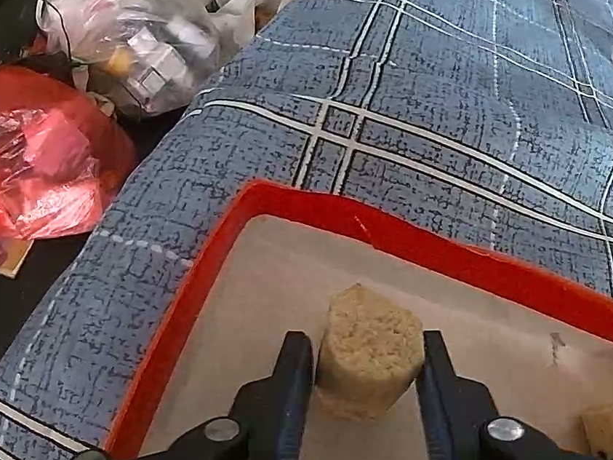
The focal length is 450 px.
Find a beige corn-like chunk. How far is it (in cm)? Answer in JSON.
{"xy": [369, 360], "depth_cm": 10.2}
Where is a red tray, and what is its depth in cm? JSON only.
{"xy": [520, 265], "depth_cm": 14.3}
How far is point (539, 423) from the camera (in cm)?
13.9
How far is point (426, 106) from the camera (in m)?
0.193
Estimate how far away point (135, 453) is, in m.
0.093
